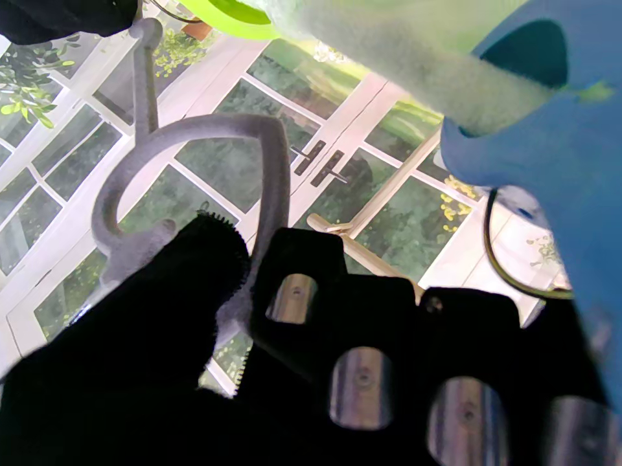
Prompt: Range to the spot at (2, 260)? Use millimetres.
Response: approx. 732 millimetres

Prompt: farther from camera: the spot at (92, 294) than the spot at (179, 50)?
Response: no

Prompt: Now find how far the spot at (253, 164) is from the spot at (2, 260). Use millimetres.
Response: approx. 535 millimetres

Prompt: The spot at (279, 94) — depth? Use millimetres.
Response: approx. 664 millimetres

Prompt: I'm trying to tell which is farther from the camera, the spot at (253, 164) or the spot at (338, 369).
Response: the spot at (253, 164)

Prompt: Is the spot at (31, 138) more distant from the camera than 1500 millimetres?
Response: no

